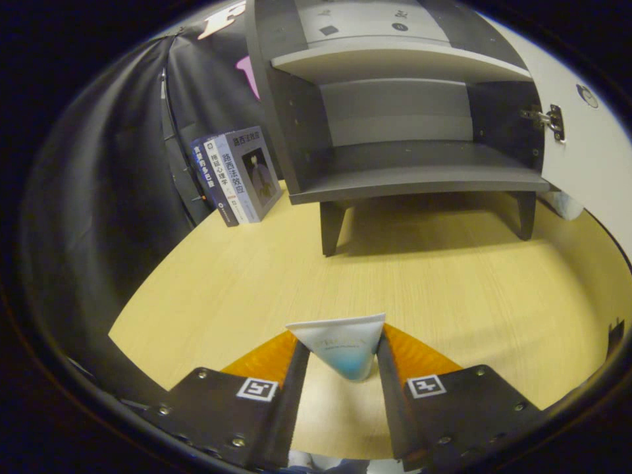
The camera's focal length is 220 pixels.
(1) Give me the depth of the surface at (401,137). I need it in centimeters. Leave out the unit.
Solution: 16.0
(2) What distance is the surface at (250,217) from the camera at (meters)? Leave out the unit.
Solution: 0.208
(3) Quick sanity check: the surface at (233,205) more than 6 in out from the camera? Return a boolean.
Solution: True
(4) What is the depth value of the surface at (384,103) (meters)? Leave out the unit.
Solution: 0.141
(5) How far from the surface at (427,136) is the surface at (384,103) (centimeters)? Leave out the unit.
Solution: 5.2
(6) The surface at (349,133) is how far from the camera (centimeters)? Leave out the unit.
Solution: 16.7
